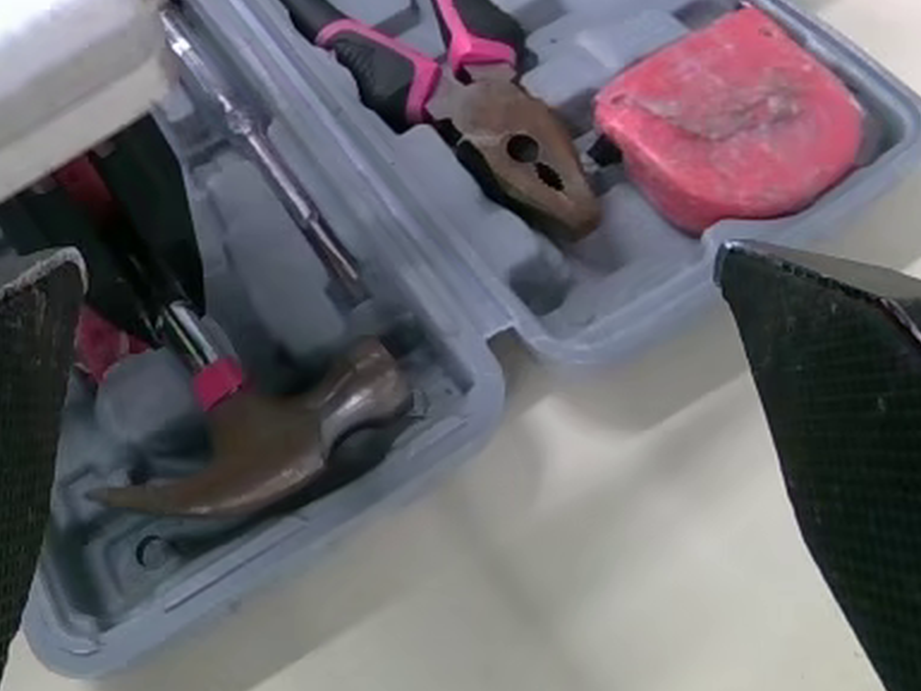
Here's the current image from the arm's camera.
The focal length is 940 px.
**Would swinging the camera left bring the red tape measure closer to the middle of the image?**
no

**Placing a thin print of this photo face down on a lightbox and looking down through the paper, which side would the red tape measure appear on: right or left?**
left

